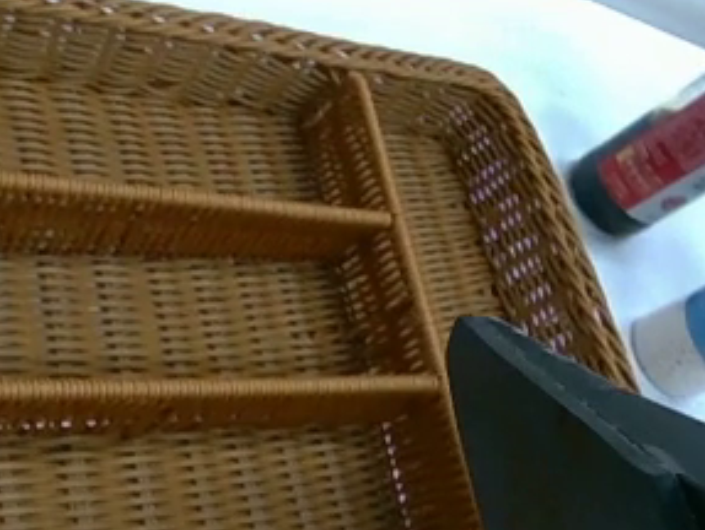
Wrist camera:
I'd like the distance from the camera to the surface at (590, 1). Give it in m. Leave out the unit.
0.839
does the surface at (492, 435) sit further than 0.2 m away from the lens
Reply YES or NO.
NO.
In this picture, how far from the camera is the surface at (180, 79) in m? Leave out the unit.
0.477
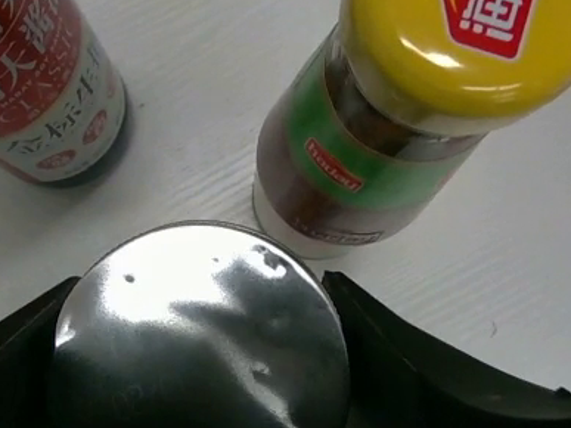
I'd like the distance from the camera to the surface at (160, 47). Give it in m. Leave out the unit.
0.266
does the surface at (409, 211) sit further than 0.2 m away from the lens
Reply YES or NO.
NO.
In this picture, how far from the camera is the surface at (78, 341) in m? Leave out the unit.
0.098
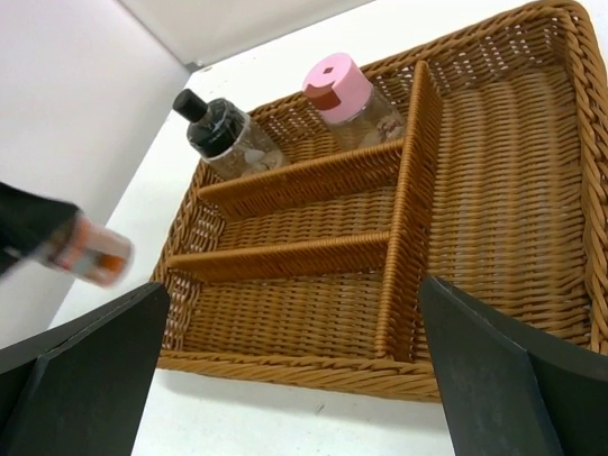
I'd like the distance from the camera to the surface at (451, 397). Give it in m. Leave out the unit.
0.117
does the surface at (121, 135) sit further than 2 m away from the lens
Reply YES or NO.
NO.
In this picture, how far from the camera is the surface at (179, 128) in m? Leave out the unit.
0.775
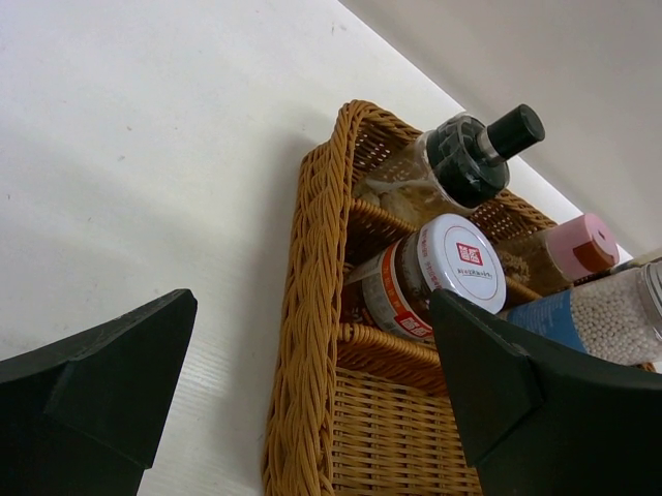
I'd like the distance from the camera to the surface at (223, 397). Give it in m. Leave out the unit.
0.221
does the surface at (158, 330) sit further than 0.2 m away from the lens
Reply YES or NO.
NO.
In this picture, how far from the camera is the surface at (395, 44) in m? Leave out the unit.
0.526
